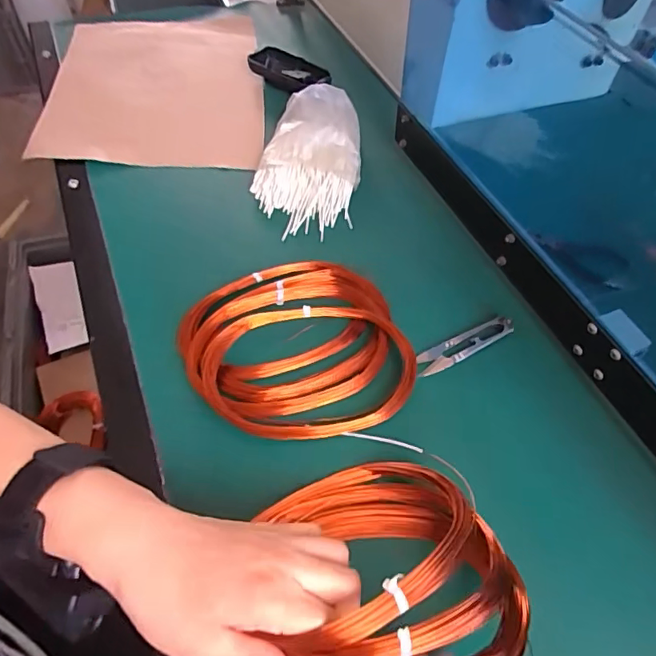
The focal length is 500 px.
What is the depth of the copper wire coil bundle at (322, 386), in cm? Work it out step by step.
Endpoints: (178, 349), (414, 350)
True size ≈ 19.3 cm
Apparent size = √((414 - 178)² + (350 - 349)²) = 236 px
Depth = focal length · true size / apparent size = 500 · 19.3 / 236 = 40.9 cm
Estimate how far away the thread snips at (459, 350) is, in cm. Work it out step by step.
Endpoints: (420, 368), (512, 321)
True size ≈ 9.0 cm
Apparent size = √((512 - 420)² + (368 - 321)²) = 103 px
Depth = focal length · true size / apparent size = 500 · 9.0 / 103 = 43.7 cm
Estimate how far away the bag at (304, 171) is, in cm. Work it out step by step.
Endpoints: (315, 83), (284, 240)
True size ≈ 17.3 cm
Apparent size = √((315 - 284)² + (240 - 83)²) = 160 px
Depth = focal length · true size / apparent size = 500 · 17.3 / 160 = 54.1 cm
